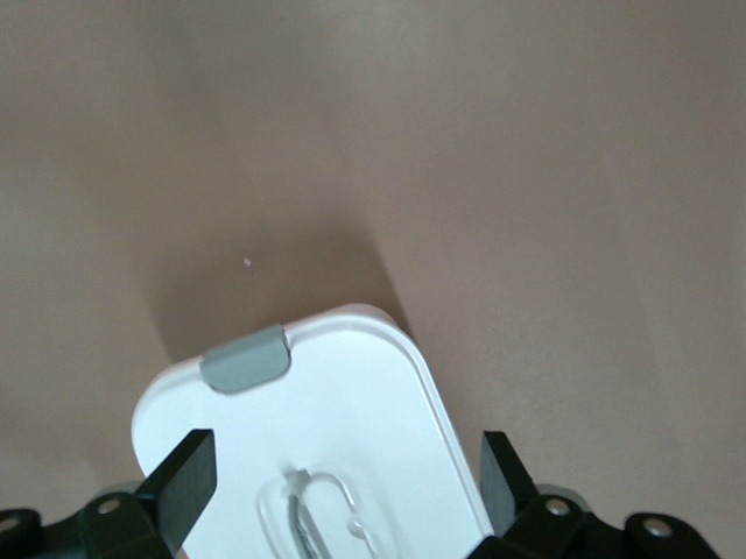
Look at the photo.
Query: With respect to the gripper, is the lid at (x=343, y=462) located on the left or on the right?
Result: left
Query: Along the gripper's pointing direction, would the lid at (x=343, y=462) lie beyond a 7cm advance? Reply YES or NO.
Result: YES
